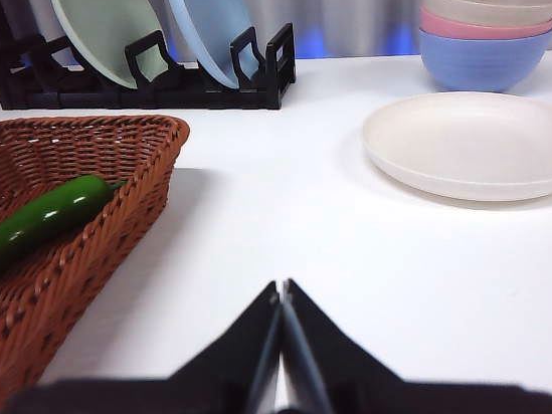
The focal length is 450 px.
What's the z-distance of the spot at pixel column 143, row 321 from the camera? Answer in centimeters. It's 28.3 cm away.
I'd like the distance from the camera to the green cucumber at column 28, row 226. Answer in centimeters. It's roughly 31.3 cm from the lens.
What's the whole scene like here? It's a tidy white tabletop seen from just above a dark gripper. A brown woven basket with a shiny green vegetable sits on the left, and a pale plate lies on the right. Behind them are a black rack holding two plates and a stack of colourful bowls.
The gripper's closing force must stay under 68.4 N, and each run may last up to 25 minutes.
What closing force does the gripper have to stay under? 68.4 N
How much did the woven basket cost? The photo can't tell me that.
Tell me the distance from the viewpoint to the white plate at column 481, row 144. Answer in centimeters. 43.5 cm.
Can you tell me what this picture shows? A dark gripper points over a white table holding a basket with a long green vegetable, a dish rack with plates, a stack of bowls and a pale plate.
